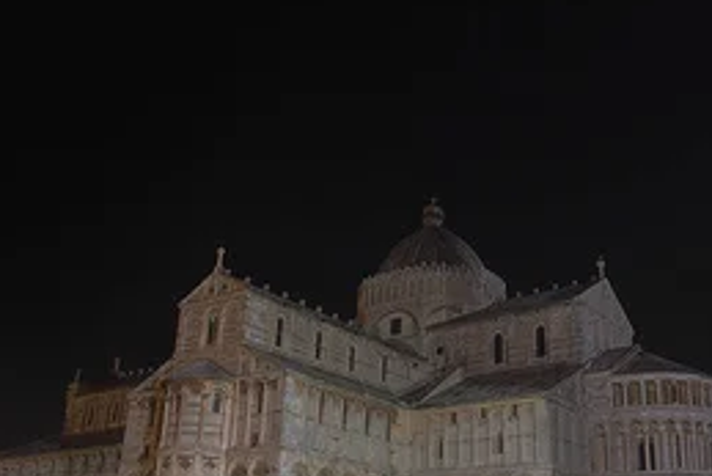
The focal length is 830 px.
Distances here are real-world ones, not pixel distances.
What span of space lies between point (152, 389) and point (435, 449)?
16875mm

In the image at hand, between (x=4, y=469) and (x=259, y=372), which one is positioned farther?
(x=4, y=469)

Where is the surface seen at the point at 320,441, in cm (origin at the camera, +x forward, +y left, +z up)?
(4575, 173, -1105)

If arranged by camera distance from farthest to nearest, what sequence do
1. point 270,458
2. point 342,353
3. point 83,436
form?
point 83,436 → point 342,353 → point 270,458

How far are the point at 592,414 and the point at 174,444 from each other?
2410 centimetres

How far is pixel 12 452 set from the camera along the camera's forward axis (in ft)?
243

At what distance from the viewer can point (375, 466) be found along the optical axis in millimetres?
48772

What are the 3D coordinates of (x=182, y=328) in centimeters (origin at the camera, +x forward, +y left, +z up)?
(5111, 984, -539)

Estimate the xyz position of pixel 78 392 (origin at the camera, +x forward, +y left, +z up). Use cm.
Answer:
(7718, 2357, -1351)

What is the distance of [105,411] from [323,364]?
29.8 metres

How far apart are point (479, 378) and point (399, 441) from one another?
25.5 ft

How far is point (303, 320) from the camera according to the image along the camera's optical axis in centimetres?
5156

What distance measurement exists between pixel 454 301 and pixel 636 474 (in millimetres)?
20264

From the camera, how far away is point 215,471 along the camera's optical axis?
147 feet

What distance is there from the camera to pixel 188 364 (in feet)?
156

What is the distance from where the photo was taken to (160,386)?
49.1m

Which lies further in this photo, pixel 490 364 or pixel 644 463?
pixel 490 364

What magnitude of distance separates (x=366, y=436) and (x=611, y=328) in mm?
19768

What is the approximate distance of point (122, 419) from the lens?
72.3 m

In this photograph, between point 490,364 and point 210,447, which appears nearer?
point 210,447

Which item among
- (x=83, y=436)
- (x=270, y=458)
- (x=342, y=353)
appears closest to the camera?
(x=270, y=458)

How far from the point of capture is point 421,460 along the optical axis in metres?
50.3

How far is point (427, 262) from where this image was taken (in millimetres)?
64716
